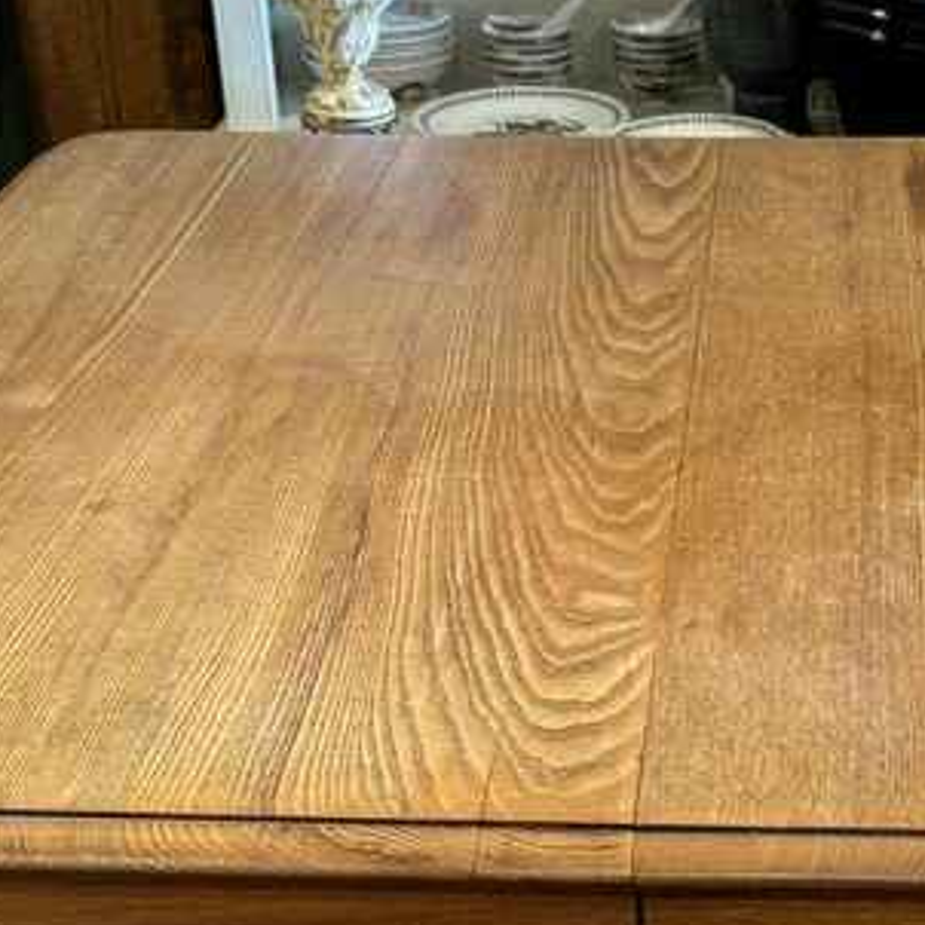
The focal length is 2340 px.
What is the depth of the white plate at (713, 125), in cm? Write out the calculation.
Edge pixels: (616, 132), (789, 132)
Physical size ≈ 18.9 cm
Apparent size = 789 - 616 = 173 px
Distance from the camera = focal length * physical size / apparent size = 2340 * 18.9 / 173 = 255.6 cm
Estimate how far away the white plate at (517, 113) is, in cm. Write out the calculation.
Edge pixels: (411, 113), (628, 112)
Physical size ≈ 24.0 cm
Apparent size = sqrt((628 - 411)^2 + (113 - 112)^2) = 217 px
Distance from the camera = focal length * physical size / apparent size = 2340 * 24.0 / 217 = 258.8 cm
